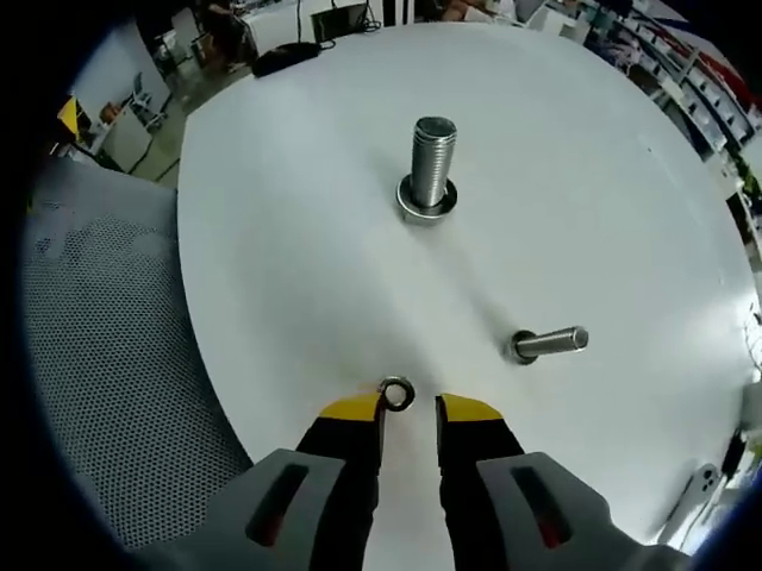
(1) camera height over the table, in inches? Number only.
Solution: 5.5
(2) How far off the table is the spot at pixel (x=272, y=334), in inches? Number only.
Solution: 0.0
